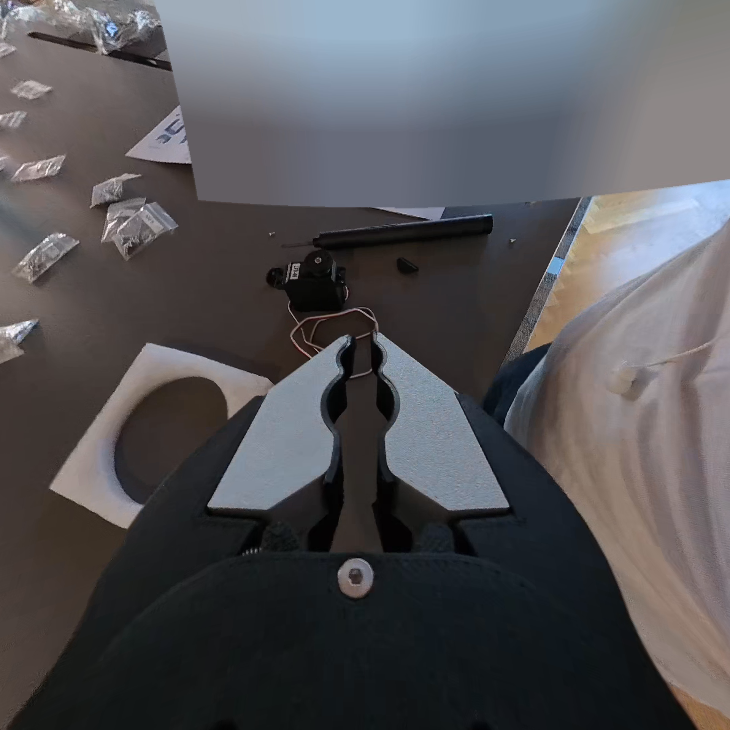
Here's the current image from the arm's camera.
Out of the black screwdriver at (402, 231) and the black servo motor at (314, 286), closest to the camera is the black servo motor.
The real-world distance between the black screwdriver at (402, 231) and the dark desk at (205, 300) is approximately 18.9 centimetres.
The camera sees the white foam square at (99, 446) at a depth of 21.7 centimetres.
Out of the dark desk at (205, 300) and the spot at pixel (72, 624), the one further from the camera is the dark desk at (205, 300).
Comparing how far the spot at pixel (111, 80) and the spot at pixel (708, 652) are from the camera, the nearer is the spot at pixel (708, 652).
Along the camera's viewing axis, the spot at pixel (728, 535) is 11.6 centimetres out.
